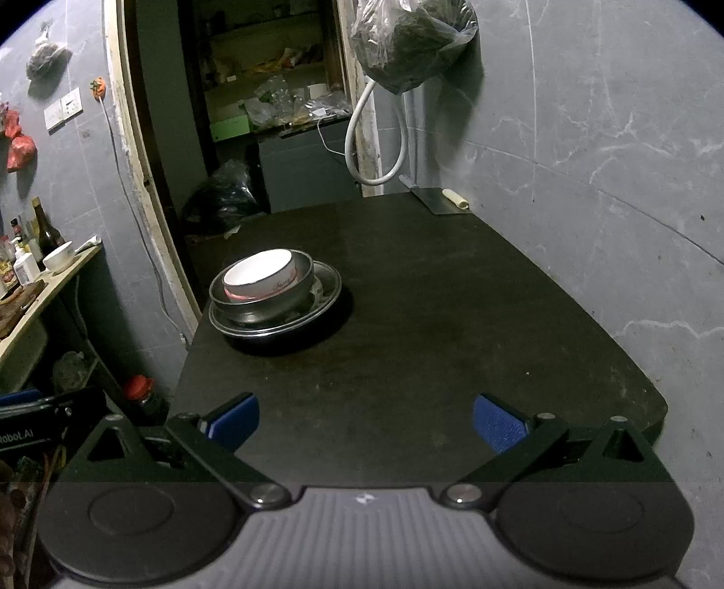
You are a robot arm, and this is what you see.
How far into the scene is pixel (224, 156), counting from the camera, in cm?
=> approx. 186.1 cm
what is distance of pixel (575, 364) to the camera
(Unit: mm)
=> approx. 283 mm
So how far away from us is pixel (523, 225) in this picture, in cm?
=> approx. 46.1 cm
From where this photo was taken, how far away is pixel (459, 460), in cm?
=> approx. 22.6 cm
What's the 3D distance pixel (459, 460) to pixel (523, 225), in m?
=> approx. 0.378 m
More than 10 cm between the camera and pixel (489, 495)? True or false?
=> false
